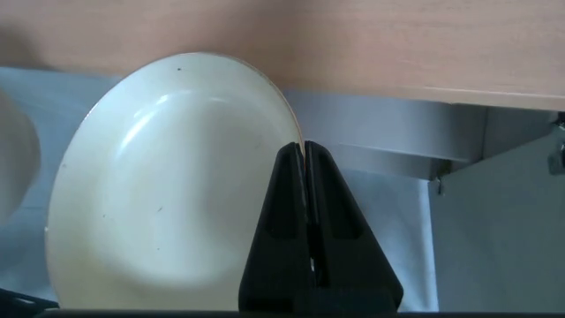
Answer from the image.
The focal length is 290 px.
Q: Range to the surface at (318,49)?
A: roughly 7.1 inches
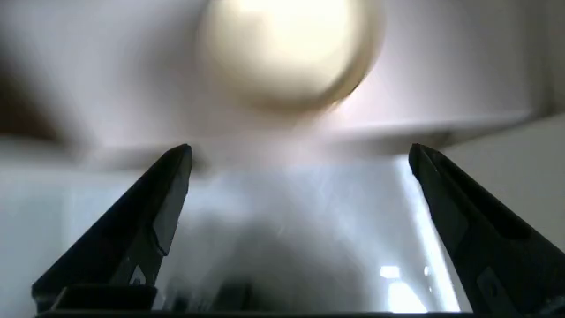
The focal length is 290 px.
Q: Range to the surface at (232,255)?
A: roughly 27.3 inches
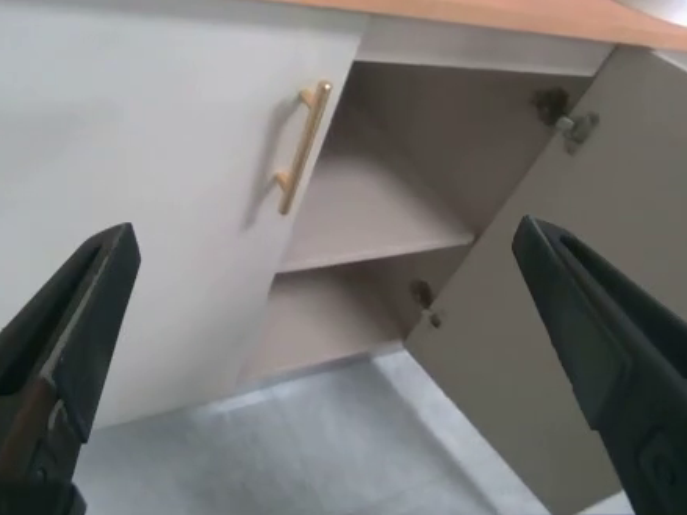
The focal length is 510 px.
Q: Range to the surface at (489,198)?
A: roughly 33.3 inches
